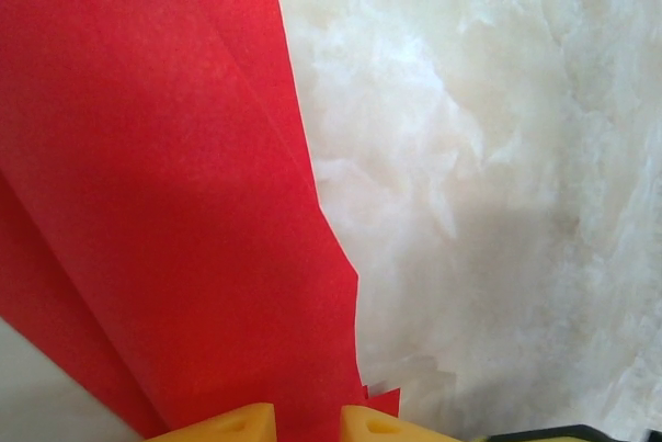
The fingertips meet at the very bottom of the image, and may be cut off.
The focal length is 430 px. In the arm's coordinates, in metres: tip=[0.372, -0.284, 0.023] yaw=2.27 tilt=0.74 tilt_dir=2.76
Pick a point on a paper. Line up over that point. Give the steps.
Paper: at (180, 219)
Spot straight below the gripper: (296, 417)
Error right in the picture: about -0.025 m
Error up in the picture: about 0.045 m
Picture right, in the arm's axes = (cos(yaw), sin(yaw)) = (cos(2.27), sin(2.27)) = (-0.644, 0.765)
Picture up, in the arm's axes = (-sin(yaw), cos(yaw)) = (-0.765, -0.644)
Move = error right * picture right + error up * picture up = -0.025 * (-0.644, 0.765) + 0.045 * (-0.765, -0.644) = (-0.018, -0.048) m
Target = tip + move = (0.372, -0.284) + (-0.018, -0.048) = (0.354, -0.332) m
Length of the move = sqrt((-0.018)^2 + (-0.048)^2) = 0.051 m
Already lined up (within 0.02 m)? 0.051 >= 0.02, so no
